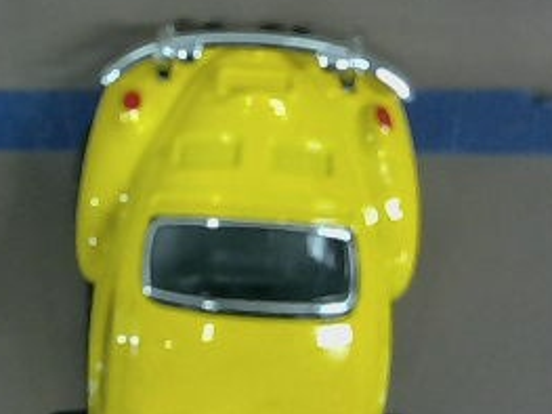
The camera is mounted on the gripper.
Could you check if the car located at x=248, y=330 is closer to the camera than 0.2 meters? (yes/no)

Yes

The spot at x=502, y=377 — depth? Report lengths in meters. Just the number.

0.170

Is it the case that the spot at x=548, y=101 is closer to the camera than the spot at x=508, y=410? (yes/no)

Yes

Let me know whether the spot at x=68, y=104 is farther from the camera than 0.1 meters. (yes/no)

Yes

Give me the range from the camera to the spot at x=395, y=97. Report lengths in meters. Just the number.

0.140

